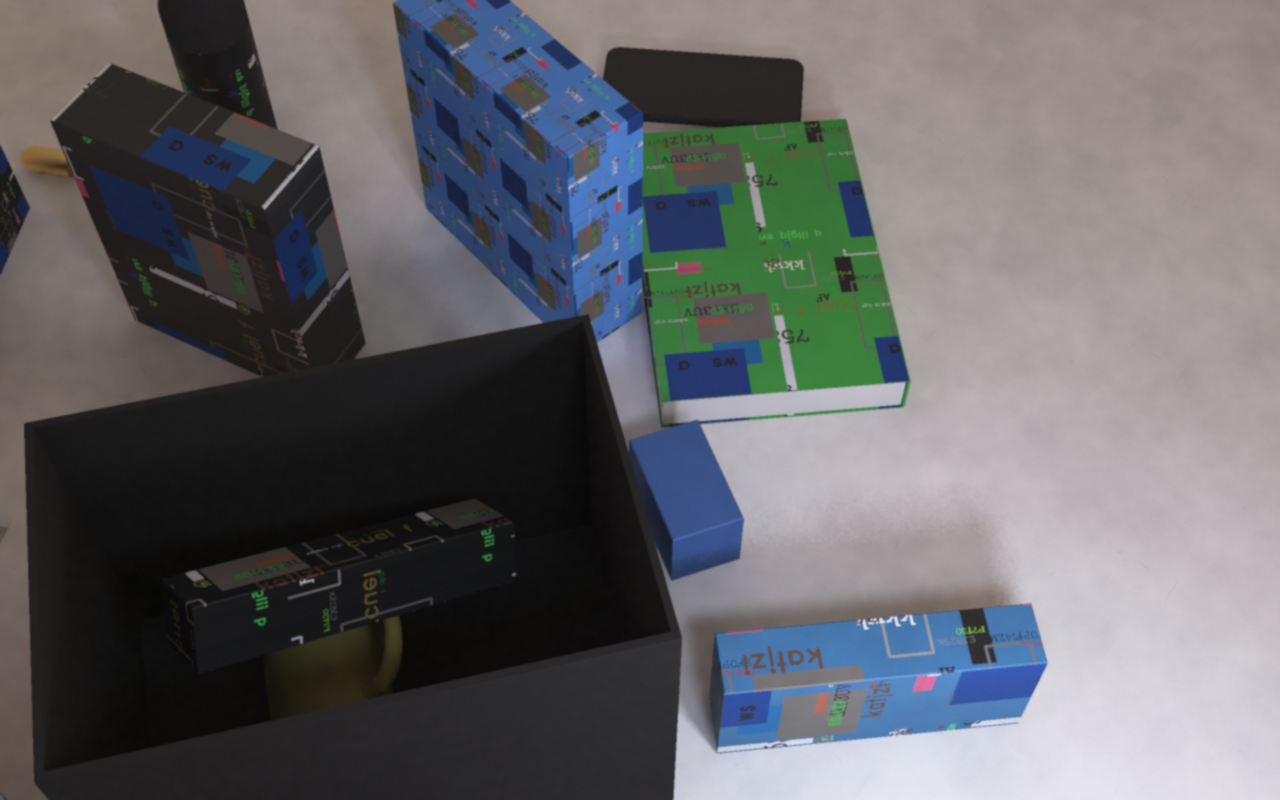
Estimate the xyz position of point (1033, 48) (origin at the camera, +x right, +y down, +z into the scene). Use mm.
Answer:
(323, -289, 1295)

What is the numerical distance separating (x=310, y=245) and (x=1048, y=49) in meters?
0.650

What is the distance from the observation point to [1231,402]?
3.585 feet

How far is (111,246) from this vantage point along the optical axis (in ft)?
3.472

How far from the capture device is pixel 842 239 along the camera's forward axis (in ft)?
3.725

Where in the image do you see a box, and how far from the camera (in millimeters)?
[686,500], 985 millimeters

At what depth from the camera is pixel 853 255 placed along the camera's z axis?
112.7 cm

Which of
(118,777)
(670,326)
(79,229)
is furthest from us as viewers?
(79,229)

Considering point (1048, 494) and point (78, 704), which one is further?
point (1048, 494)

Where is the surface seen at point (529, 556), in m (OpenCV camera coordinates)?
(-0.071, 0.101, 1.019)

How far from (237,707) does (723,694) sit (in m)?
0.304

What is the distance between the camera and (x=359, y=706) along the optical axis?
0.726 m

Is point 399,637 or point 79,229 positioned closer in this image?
point 399,637

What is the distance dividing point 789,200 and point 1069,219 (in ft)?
0.711

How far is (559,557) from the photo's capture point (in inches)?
40.09

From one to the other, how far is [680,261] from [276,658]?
1.329 ft

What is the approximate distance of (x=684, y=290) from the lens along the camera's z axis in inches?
43.63

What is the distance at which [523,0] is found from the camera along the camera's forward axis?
132.7 centimetres
